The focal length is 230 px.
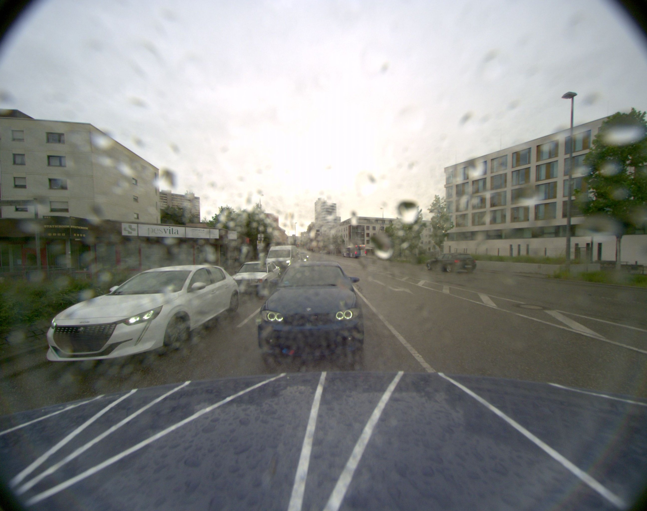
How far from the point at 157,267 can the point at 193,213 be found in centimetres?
6587

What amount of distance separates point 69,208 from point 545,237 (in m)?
68.5

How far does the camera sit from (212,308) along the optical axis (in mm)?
5205

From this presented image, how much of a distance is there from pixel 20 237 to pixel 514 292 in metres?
26.1

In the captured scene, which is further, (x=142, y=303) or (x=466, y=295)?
(x=466, y=295)

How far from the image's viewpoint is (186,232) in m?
18.0

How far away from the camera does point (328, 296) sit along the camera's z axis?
4192 mm

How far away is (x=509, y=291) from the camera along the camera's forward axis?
361 inches

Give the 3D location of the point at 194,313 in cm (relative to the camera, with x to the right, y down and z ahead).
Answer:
(-258, 110, 452)

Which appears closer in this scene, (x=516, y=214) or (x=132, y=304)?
(x=132, y=304)

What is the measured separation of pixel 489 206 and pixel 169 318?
5411cm

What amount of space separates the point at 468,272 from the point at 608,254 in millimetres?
36083

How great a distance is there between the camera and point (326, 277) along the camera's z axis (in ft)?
17.7

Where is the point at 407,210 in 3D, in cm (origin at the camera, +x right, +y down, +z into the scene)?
(1074, -611, 2958)

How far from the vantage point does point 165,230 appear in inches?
660

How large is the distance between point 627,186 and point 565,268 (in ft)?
15.1

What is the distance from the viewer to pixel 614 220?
10646mm

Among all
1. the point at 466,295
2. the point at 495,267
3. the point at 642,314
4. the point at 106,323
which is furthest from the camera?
the point at 495,267

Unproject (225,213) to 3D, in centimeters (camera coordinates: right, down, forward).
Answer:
(-1948, -867, 4433)

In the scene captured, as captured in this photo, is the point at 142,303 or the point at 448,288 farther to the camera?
the point at 448,288

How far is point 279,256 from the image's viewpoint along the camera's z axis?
62.9 ft

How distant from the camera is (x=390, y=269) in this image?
21826mm

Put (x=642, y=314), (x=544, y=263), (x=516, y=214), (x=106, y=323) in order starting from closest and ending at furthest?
(x=106, y=323) → (x=642, y=314) → (x=544, y=263) → (x=516, y=214)
